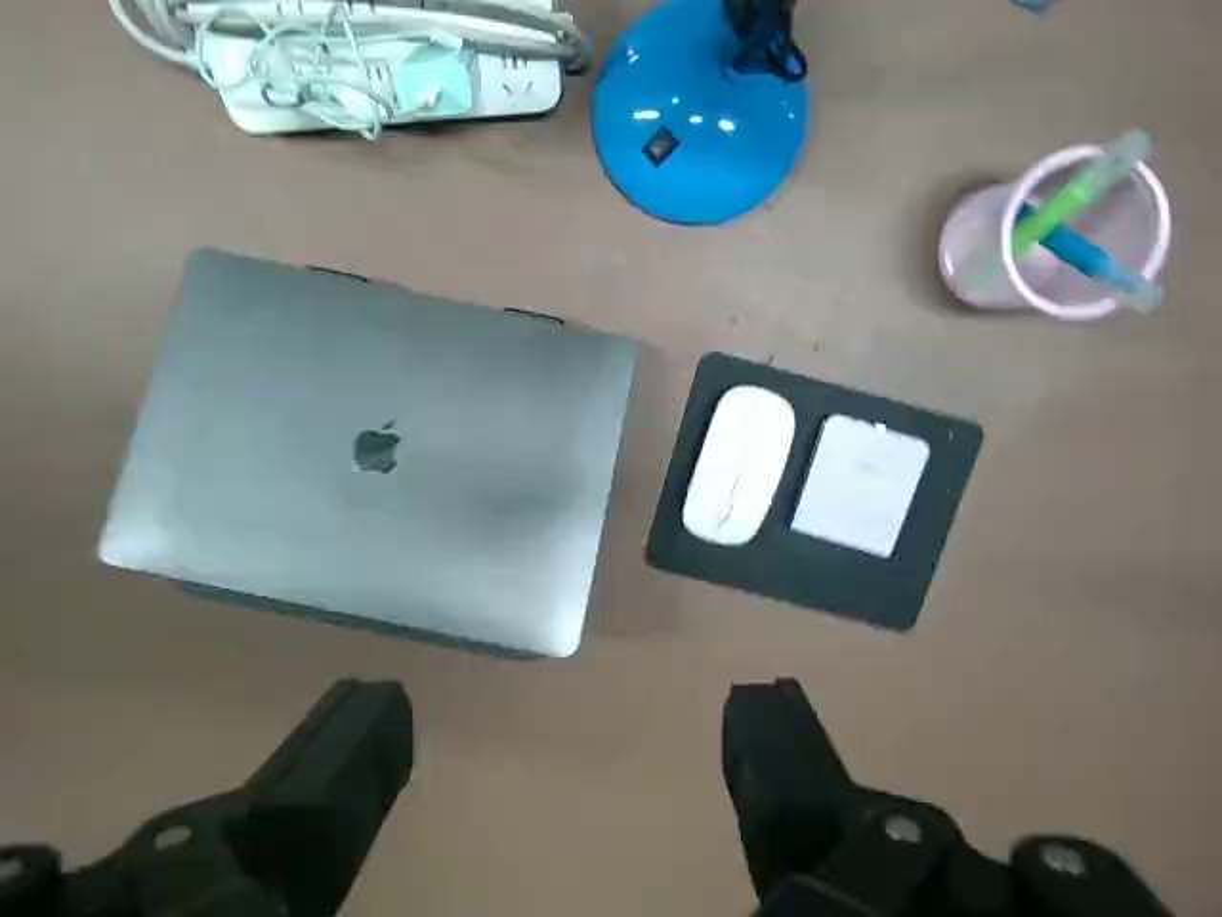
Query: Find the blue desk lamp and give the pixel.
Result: (697, 106)
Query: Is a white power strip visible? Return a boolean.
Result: true
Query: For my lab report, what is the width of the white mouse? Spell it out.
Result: six centimetres
